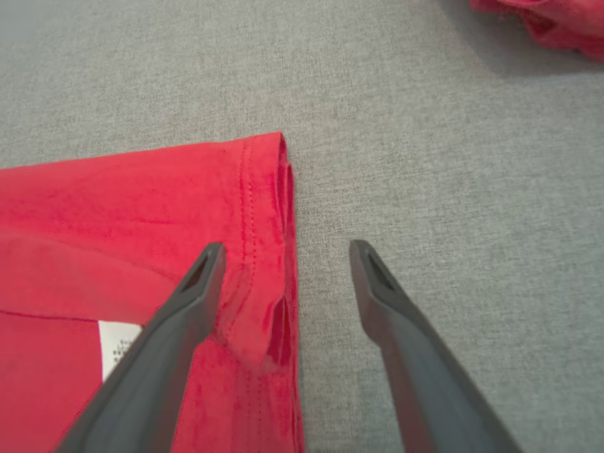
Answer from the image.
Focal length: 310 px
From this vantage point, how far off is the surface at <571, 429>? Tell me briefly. 111 millimetres, roughly.
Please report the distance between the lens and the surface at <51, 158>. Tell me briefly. 164 millimetres or so.
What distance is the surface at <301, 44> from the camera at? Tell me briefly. Looks like 172 millimetres.
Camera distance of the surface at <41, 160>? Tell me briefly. Depth: 165 millimetres.
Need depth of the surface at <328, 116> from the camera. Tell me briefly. Its depth is about 154 millimetres.
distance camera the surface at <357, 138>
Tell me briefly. Depth: 149 millimetres.
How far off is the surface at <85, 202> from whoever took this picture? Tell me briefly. Roughly 147 millimetres from the viewpoint.
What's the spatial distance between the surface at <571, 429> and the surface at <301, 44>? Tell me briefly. My estimate is 207 millimetres.
